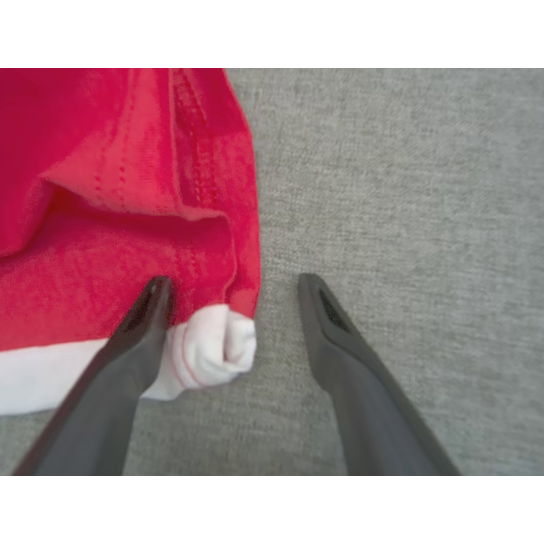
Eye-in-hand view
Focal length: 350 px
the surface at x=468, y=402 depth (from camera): 9.3 centimetres.
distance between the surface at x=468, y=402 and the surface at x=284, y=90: 10.0 centimetres.
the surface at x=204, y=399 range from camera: 9.0 centimetres.
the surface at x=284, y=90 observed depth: 11.0 centimetres.
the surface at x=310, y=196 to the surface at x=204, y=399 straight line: 6.2 centimetres.
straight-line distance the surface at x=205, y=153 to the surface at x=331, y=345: 6.2 centimetres.
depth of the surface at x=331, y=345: 8.2 centimetres.
